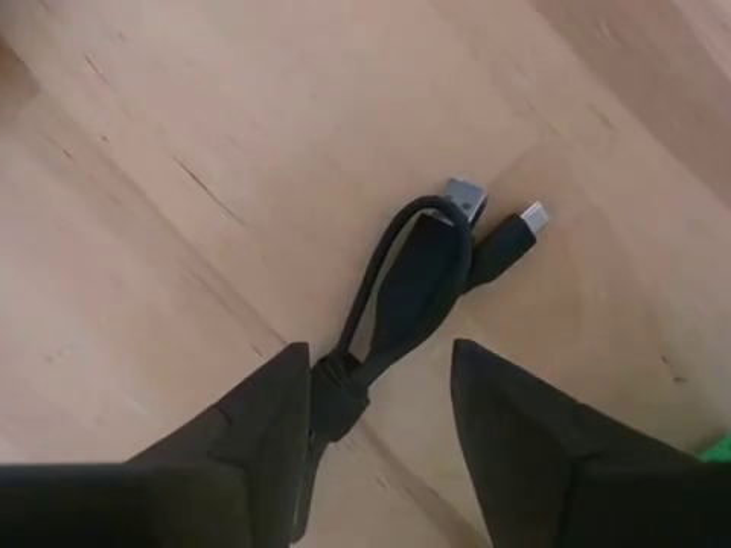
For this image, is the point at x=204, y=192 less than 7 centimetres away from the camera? no
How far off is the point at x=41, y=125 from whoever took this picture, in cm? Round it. around 13 centimetres
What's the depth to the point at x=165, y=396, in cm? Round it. around 15 centimetres
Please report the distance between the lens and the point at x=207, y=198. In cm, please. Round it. around 14 centimetres
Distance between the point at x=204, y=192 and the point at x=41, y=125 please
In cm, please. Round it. around 5 centimetres
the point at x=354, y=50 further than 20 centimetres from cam no
